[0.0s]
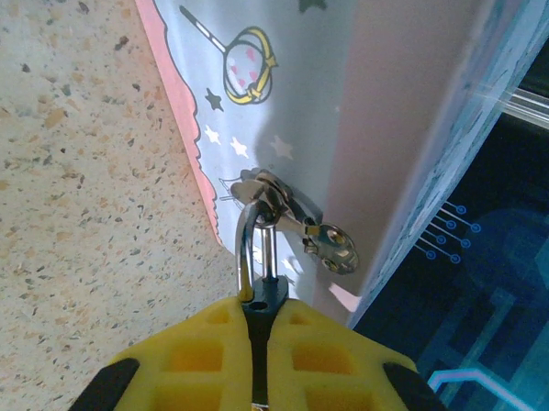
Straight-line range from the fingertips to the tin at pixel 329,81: 0.06 m.
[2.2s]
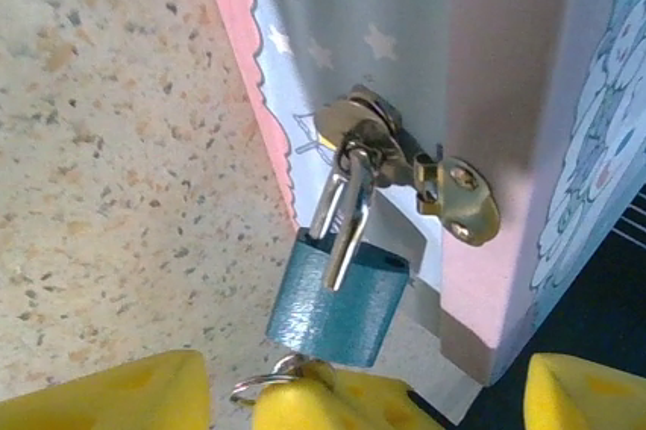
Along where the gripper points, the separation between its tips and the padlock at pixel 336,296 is 0.03 m.
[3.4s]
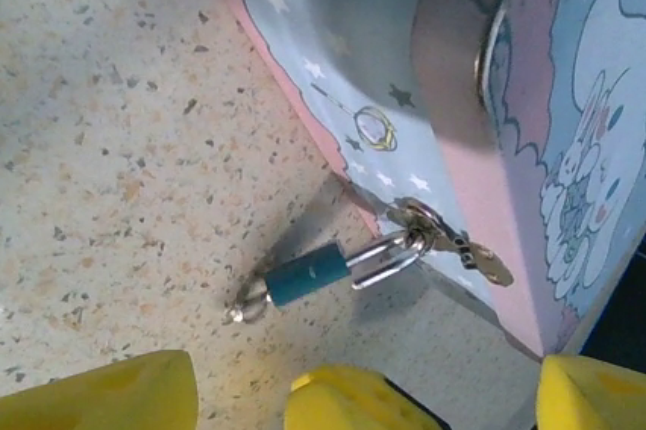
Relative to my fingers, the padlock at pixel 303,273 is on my left.
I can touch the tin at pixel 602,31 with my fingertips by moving 0.05 m right, 0.04 m up and 0.05 m forward.
